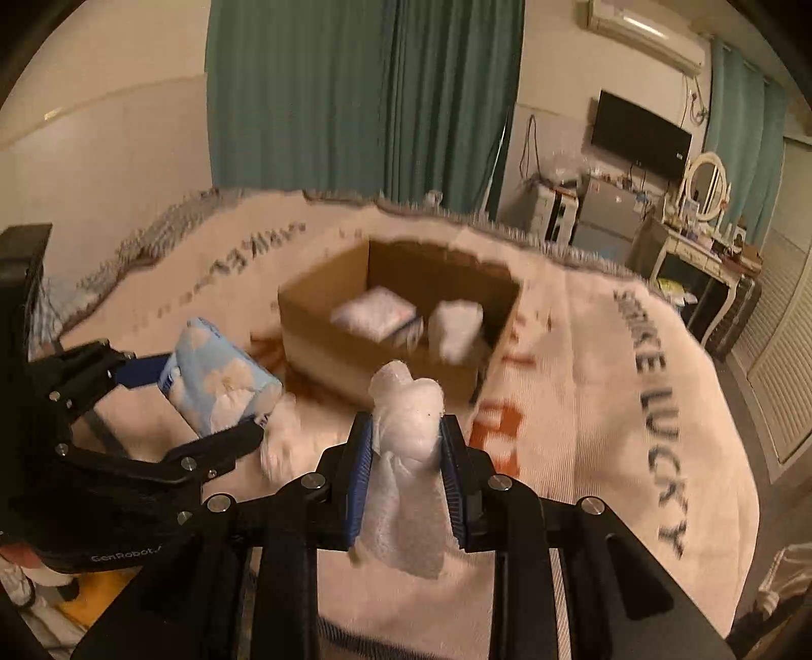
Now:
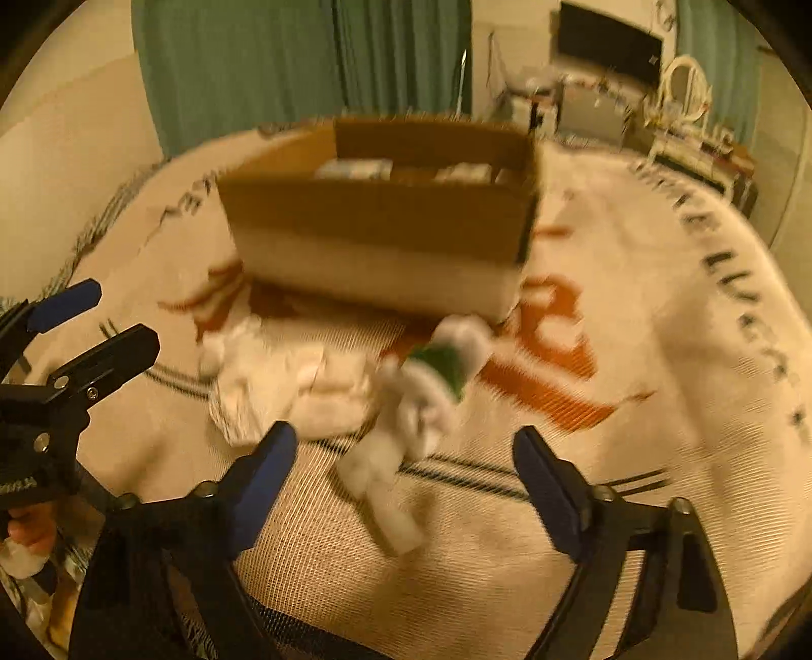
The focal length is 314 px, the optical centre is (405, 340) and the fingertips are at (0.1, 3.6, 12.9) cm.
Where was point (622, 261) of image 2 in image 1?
[570, 393]
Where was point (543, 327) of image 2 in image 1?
[487, 442]
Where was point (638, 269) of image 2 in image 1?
[581, 401]
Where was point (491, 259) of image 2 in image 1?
[452, 398]
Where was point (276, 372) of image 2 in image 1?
[307, 447]
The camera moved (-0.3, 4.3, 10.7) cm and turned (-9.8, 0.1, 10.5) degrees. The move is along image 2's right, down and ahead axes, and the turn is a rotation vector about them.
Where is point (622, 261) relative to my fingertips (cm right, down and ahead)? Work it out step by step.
In image 1: (570, 393)
Lens distortion: too large to triangulate
Depth ≈ 23.8 cm
Right of the camera ≈ 20.6 cm
Down from the camera ≈ -7.5 cm
Offset = (right, down, depth) − fingertips = (20.6, -7.5, 23.8) − (0.1, 3.6, 12.9) = (20.5, -11.1, 10.9) cm
Between the fingers? no
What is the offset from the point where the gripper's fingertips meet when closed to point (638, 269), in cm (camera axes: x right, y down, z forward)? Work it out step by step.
In image 1: (581, 401)
Lens distortion: too large to triangulate
Depth ≈ 22.9 cm
Right of the camera ≈ 22.0 cm
Down from the camera ≈ -6.7 cm
Offset = (right, down, depth) − fingertips = (22.0, -6.7, 22.9) − (0.1, 3.6, 12.9) = (21.9, -10.3, 10.0) cm
Between the fingers? no
